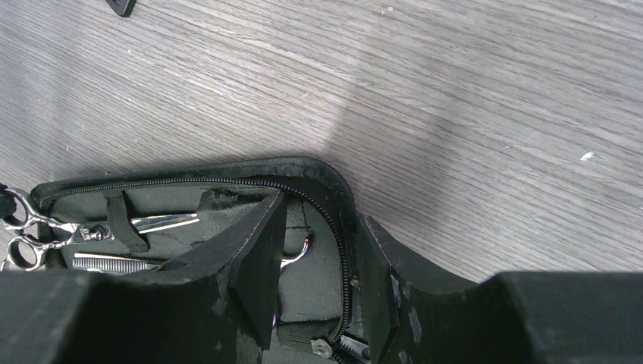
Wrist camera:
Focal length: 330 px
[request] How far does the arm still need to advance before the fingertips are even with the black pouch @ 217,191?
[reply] 22 millimeters.
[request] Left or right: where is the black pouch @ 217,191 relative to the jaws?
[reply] Left.
